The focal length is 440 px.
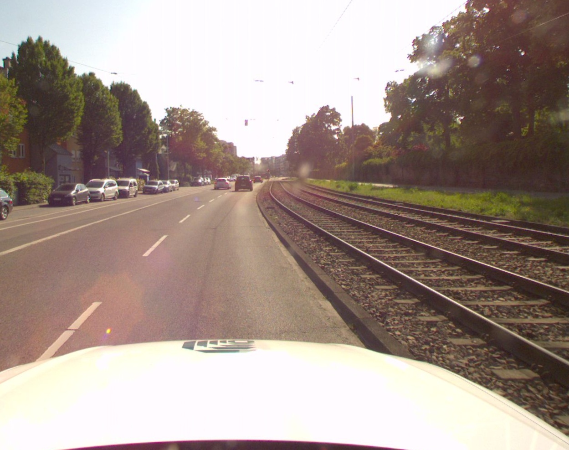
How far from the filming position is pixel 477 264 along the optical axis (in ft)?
24.9

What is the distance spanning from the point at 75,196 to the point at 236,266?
79.6ft

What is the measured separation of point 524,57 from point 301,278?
1249 inches

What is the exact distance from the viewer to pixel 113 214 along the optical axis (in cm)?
1831

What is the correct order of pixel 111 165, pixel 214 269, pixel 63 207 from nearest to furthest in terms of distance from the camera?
pixel 214 269 < pixel 63 207 < pixel 111 165

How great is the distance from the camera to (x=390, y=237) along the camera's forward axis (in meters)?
11.0

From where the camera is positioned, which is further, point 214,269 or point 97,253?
point 97,253

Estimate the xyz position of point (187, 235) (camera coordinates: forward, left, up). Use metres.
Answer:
(11.22, 2.57, -0.27)

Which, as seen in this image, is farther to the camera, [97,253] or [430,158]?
[430,158]

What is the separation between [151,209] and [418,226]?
12.4 m

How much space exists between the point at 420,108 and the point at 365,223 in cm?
3305

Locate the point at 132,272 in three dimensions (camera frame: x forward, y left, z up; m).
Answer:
(6.80, 2.44, -0.75)

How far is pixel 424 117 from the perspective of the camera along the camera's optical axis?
138 ft

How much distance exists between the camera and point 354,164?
62.8 meters

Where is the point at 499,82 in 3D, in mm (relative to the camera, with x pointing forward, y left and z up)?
(34790, -15447, 10521)

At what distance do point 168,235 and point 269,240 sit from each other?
263cm

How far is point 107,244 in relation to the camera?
9.65 meters

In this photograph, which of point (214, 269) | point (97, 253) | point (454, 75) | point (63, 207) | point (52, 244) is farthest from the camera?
point (454, 75)

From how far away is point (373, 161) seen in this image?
5482cm

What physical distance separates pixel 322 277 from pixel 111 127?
1595 inches

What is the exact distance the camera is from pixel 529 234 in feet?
37.3

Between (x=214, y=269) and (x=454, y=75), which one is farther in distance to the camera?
(x=454, y=75)

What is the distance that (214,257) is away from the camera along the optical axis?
8.23 m
